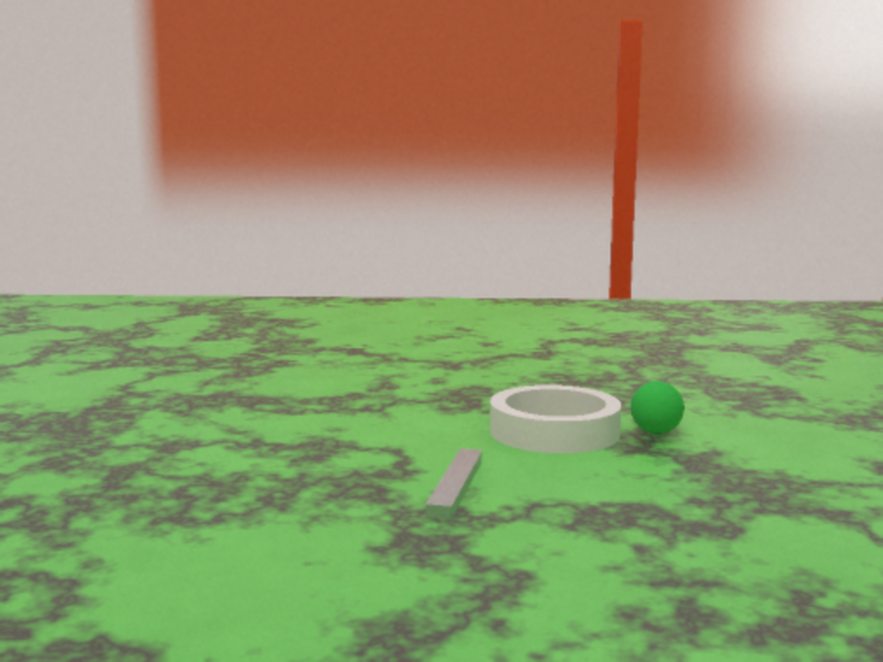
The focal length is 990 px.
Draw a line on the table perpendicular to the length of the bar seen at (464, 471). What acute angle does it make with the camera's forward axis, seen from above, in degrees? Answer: 78°
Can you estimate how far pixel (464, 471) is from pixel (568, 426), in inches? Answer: 3.8 in
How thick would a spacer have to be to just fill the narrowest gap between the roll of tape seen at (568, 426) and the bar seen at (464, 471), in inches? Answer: 1.6 in
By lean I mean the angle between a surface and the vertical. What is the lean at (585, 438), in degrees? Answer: 0°
